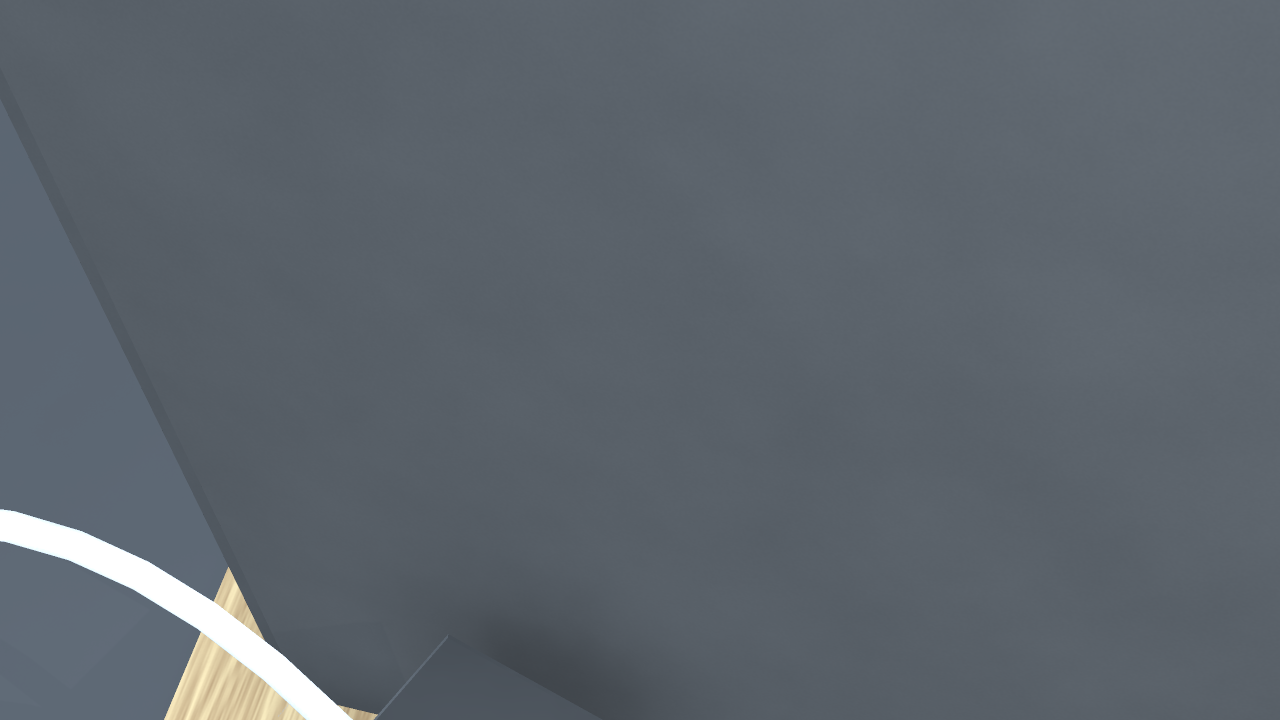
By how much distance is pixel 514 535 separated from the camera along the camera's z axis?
0.504m

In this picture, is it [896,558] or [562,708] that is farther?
[562,708]

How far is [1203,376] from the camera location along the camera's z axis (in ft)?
1.227

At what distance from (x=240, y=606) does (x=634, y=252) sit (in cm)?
30.8

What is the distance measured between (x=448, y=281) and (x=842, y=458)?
0.102 meters

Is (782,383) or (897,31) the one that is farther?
(782,383)

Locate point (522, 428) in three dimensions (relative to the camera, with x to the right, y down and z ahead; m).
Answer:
(-0.030, 0.017, 0.466)

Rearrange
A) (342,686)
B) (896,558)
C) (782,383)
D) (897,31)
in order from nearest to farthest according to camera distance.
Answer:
(897,31) → (782,383) → (896,558) → (342,686)

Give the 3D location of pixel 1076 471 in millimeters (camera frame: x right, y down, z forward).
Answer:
(97, 25, 408)

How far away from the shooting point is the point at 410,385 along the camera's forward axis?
1.538ft

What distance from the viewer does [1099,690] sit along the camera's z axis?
46.7cm

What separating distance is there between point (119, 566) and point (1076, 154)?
288mm

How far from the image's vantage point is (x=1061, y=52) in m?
0.327

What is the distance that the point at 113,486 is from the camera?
0.703m

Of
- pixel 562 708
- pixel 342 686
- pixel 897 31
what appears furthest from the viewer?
pixel 342 686

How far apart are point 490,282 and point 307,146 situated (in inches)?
2.05

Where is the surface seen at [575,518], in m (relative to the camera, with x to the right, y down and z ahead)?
(-0.017, 0.042, 0.488)

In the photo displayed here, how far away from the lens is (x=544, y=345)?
438 mm

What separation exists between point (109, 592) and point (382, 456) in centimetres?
21.8

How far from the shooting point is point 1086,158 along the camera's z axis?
13.50 inches

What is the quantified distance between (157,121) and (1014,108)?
20.1cm

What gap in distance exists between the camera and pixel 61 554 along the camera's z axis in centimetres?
49.3

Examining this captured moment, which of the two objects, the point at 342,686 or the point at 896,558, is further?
the point at 342,686
